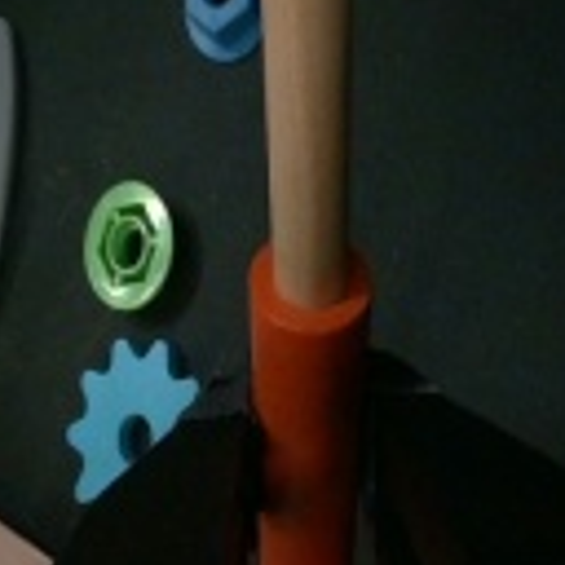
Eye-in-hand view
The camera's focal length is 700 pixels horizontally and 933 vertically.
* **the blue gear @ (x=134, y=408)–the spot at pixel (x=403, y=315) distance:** 84 millimeters
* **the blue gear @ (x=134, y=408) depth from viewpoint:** 213 millimeters
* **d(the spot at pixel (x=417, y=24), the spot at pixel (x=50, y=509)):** 165 millimeters
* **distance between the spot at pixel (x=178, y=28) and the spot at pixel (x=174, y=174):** 37 millimeters
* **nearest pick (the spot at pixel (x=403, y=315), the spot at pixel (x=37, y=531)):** the spot at pixel (x=403, y=315)
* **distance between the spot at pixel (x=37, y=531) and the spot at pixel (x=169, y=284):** 78 millimeters
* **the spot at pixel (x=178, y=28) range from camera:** 229 millimeters
